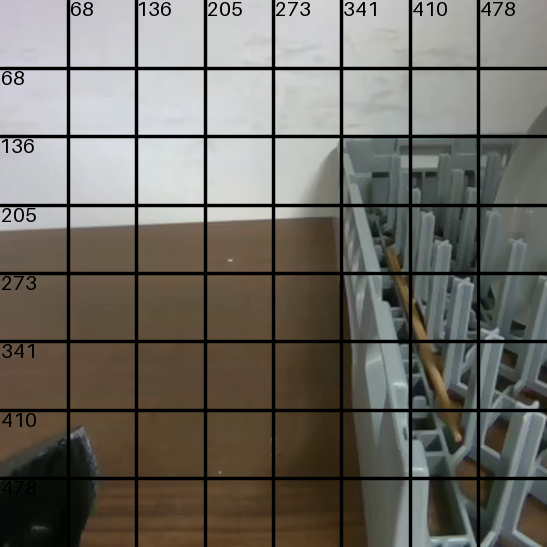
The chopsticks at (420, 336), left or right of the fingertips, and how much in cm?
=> The side offset from the fingertips to the chopsticks at (420, 336) works out to 6.9cm right.
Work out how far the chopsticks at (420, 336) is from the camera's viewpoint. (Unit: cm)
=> The distance from the camera to the chopsticks at (420, 336) comes out to 37.0cm.
